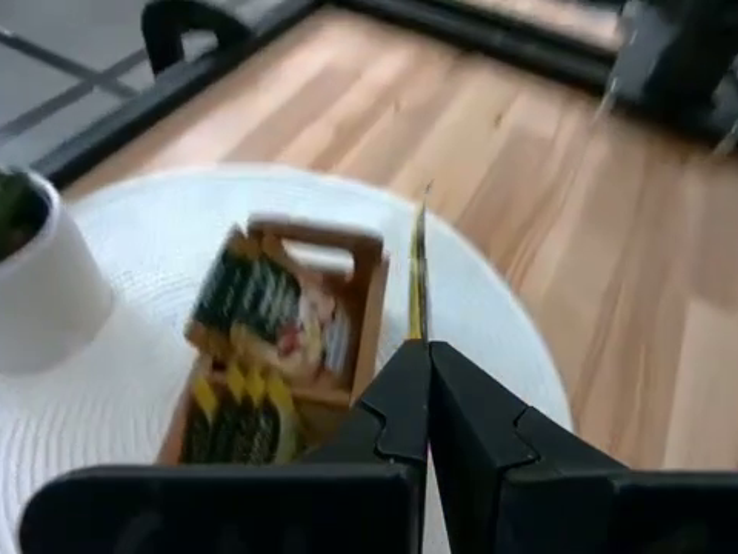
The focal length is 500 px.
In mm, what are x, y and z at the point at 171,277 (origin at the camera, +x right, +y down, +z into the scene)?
(-119, 1, 306)

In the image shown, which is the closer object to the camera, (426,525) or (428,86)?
(426,525)

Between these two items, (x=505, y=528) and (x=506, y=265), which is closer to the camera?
(x=505, y=528)

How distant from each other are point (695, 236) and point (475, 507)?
373mm

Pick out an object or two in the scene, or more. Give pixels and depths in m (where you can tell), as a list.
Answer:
- table [617,293]: 0.322 m
- tea sachet [417,277]
- wooden tray [368,333]: 0.237 m

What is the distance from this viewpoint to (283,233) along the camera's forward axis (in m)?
0.25

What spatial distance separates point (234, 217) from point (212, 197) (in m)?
0.03

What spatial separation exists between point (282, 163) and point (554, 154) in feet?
0.72

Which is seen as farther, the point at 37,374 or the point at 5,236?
the point at 37,374

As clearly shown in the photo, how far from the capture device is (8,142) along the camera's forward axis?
1.59m

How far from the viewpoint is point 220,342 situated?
21.4cm

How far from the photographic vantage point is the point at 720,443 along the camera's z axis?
0.861 ft

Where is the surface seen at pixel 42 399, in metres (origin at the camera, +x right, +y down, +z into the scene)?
(-0.164, 0.062, 0.255)

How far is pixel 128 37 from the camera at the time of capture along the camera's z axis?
2004 millimetres

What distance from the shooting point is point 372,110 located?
0.42m

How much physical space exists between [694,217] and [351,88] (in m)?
0.30

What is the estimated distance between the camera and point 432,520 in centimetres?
23.1

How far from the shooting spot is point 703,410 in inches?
10.79
